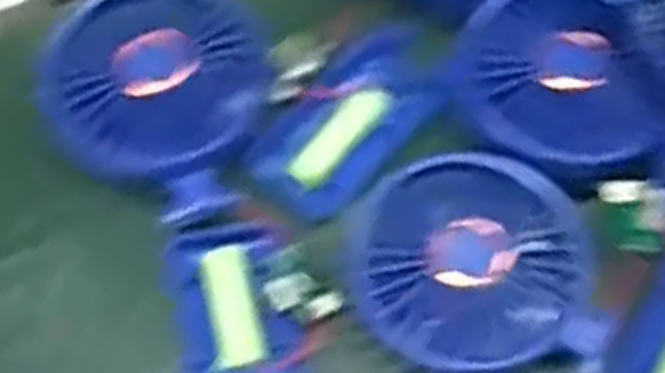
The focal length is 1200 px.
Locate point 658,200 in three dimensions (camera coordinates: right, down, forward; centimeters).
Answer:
(12.5, 0.5, 46.4)

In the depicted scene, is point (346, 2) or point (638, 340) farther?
point (346, 2)

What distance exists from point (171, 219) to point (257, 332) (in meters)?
0.057

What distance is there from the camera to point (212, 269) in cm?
47.5

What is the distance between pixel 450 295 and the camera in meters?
0.446

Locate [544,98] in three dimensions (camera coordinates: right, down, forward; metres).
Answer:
(0.085, -0.035, 0.483)

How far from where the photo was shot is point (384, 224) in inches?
17.93

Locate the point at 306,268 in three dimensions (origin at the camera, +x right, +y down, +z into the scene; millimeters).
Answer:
(-10, 32, 467)

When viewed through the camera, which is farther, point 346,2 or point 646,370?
point 346,2

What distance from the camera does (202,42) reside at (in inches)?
19.13

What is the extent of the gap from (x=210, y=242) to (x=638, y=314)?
16.8 centimetres

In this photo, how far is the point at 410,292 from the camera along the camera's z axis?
0.447 meters

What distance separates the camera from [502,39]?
0.491 metres

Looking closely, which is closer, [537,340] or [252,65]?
[537,340]

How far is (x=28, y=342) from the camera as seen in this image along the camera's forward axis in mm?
480

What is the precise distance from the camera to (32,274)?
491 mm

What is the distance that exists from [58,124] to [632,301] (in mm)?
235

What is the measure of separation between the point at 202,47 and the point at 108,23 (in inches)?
1.66

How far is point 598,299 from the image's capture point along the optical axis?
462 mm

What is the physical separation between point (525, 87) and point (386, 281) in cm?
10.2

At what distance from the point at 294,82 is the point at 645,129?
0.480ft
